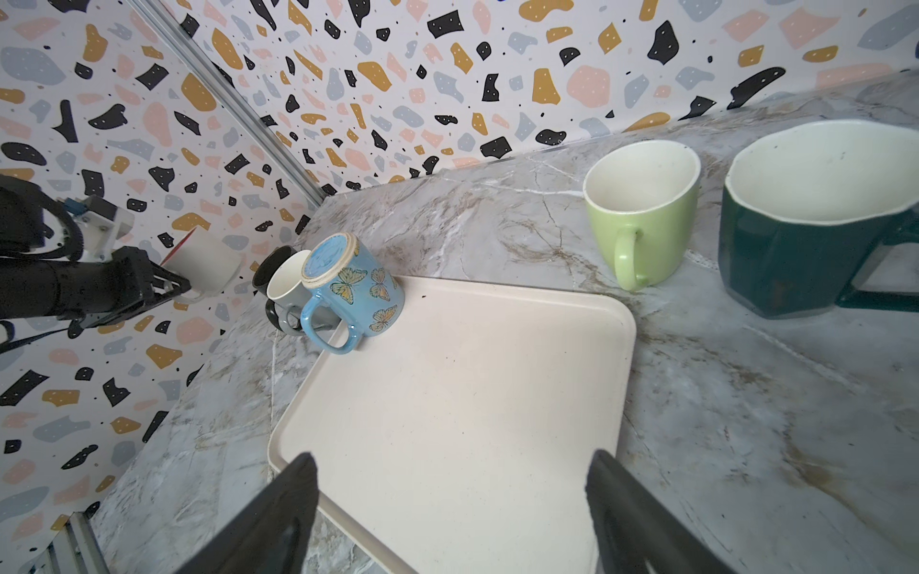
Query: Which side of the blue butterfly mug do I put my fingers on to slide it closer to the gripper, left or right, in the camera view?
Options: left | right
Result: left
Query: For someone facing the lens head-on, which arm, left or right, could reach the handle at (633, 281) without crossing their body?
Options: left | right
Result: left
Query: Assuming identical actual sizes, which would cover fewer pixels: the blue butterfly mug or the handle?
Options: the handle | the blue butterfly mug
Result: the blue butterfly mug
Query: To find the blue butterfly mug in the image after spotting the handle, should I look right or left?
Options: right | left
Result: left
